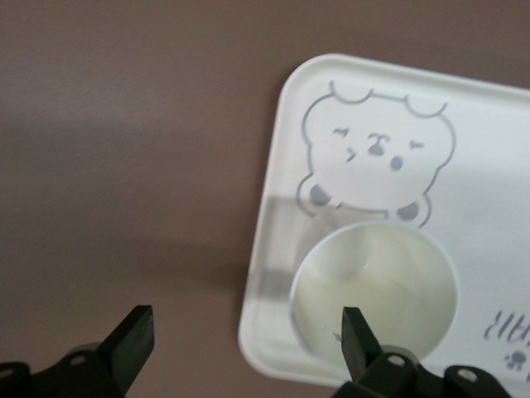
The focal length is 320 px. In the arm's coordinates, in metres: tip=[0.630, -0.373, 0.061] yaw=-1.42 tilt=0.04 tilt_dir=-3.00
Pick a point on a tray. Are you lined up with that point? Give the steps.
Tray: pixel (435, 143)
Spot straight below the gripper: (252, 280)
Offset right in the picture ≈ 0.124 m
Offset up in the picture ≈ 0.091 m
Picture right, in the arm's axes = (cos(yaw), sin(yaw)) = (cos(-1.42), sin(-1.42)) = (0.150, -0.989)
Picture up, in the arm's axes = (-sin(yaw), cos(yaw)) = (0.989, 0.150)
Move = offset right * picture right + offset up * picture up = 0.124 * (0.150, -0.989) + 0.091 * (0.989, 0.150) = (0.109, -0.109) m
New position = tip + move = (0.630, -0.373) + (0.109, -0.109) = (0.739, -0.482) m
Distance to move = sqrt(0.109^2 + (-0.109)^2) = 0.154 m
Lined up (within 0.02 m)? 0.154 >= 0.02, so no
